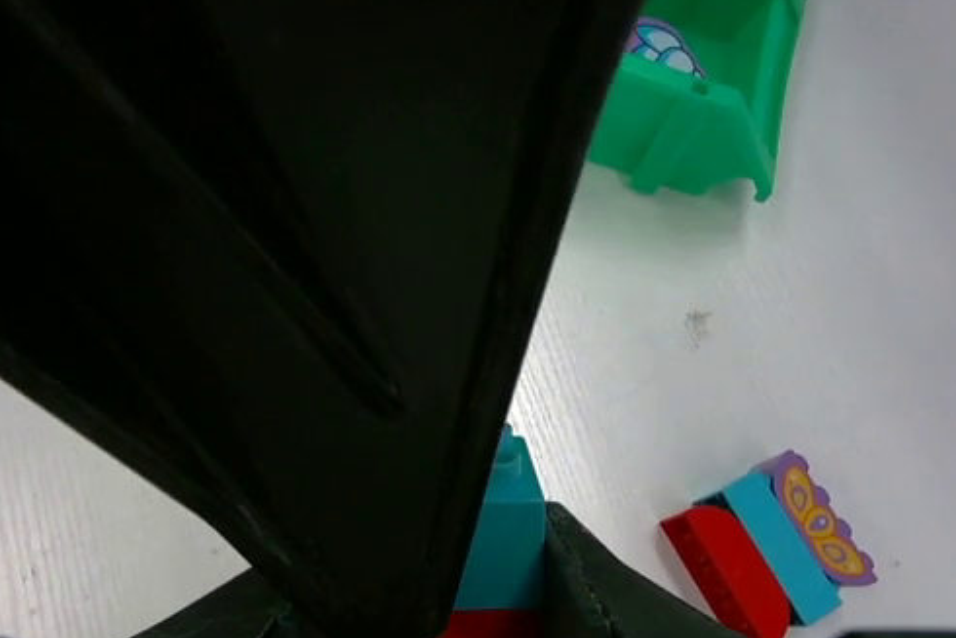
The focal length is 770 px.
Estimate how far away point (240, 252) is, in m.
0.06
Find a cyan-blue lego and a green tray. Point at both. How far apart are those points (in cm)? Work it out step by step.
Cyan-blue lego: pixel (812, 596), depth ≈ 30.6 cm
Green tray: pixel (677, 129), depth ≈ 33.6 cm
Offset across the image ≈ 20.2 cm
Depth offset = 33.6 - 30.6 = 3.0 cm
Distance = √(offset across the image² + depth offset²) = √(20.2² + 3.0²) = 20.4 cm
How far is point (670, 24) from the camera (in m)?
0.41
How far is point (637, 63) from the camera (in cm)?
31.6
